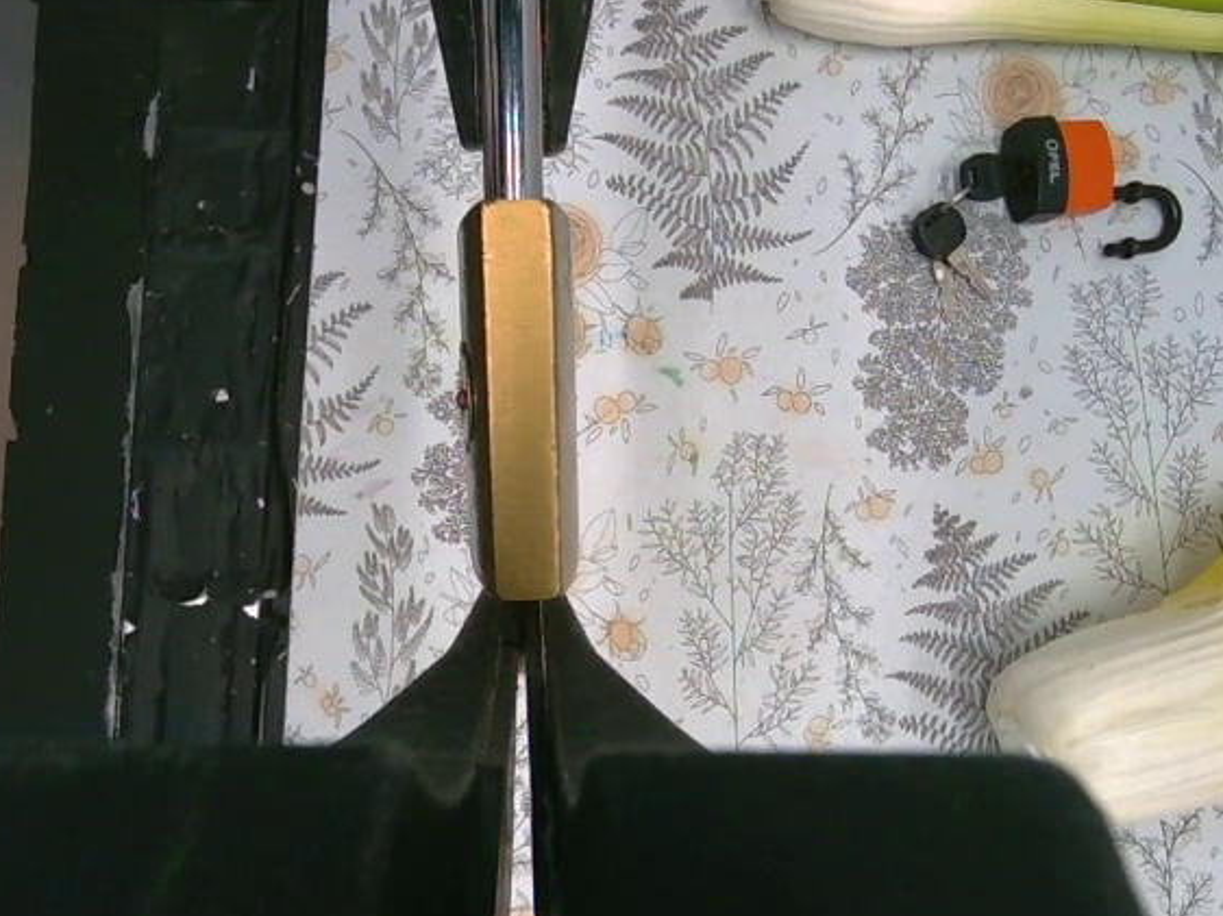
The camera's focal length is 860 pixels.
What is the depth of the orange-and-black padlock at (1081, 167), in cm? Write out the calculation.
Actual size ~ 4.6 cm
Endpoints: (1064, 214), (1098, 122)
Size in the image = sqrt((1098 - 1064)**2 + (214 - 122)**2) = 98 px
Depth = focal length * actual size / size in the image = 860 * 4.6 / 98 = 40.4 cm
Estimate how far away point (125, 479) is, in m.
0.386
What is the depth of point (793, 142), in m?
0.404
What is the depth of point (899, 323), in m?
0.403
